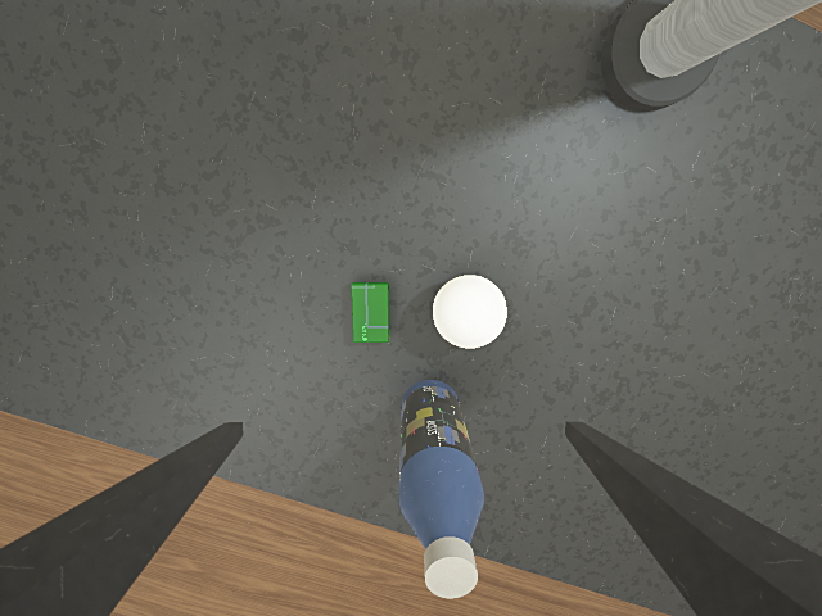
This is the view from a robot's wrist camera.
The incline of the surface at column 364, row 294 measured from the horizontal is 0°.
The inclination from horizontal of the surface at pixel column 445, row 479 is 65°.
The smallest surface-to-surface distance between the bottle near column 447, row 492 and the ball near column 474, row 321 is 5.4 centimeters.
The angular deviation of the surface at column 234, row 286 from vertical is 90°.
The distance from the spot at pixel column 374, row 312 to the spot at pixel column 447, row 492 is 17.2 centimeters.
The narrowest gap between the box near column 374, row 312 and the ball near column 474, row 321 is 4.4 centimeters.
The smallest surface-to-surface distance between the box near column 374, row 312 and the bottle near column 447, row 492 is 5.8 centimeters.
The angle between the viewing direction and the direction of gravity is 14°.
